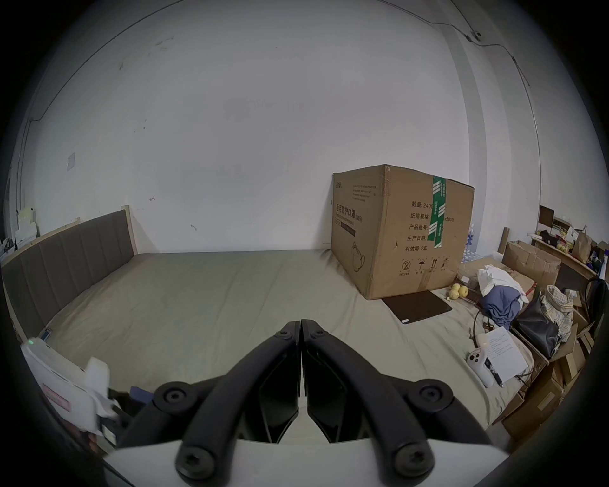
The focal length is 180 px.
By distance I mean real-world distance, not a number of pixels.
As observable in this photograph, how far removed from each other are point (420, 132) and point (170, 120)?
1.832 m

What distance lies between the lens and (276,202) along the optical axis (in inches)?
43.00

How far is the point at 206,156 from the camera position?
0.932 meters

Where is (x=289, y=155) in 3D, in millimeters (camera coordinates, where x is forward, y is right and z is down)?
(1011, -92, -541)

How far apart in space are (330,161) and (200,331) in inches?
43.45

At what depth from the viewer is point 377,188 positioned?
568 mm

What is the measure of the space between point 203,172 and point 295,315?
3.267ft

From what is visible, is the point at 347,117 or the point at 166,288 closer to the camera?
the point at 166,288

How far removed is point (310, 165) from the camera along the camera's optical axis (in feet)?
3.443

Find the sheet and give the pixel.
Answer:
(197, 296)

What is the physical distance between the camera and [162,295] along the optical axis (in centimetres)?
58.7

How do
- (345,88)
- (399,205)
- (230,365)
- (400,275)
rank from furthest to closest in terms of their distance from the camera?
(345,88) > (400,275) > (399,205) > (230,365)

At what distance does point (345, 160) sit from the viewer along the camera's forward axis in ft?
3.491

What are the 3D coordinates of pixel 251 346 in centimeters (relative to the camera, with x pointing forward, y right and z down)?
(42.9, -14.4, 28.1)

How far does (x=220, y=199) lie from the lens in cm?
103.3

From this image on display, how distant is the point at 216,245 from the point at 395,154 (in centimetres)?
139.9

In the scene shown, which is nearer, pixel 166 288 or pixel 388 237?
pixel 388 237

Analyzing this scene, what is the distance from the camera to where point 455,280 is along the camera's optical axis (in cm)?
70.4
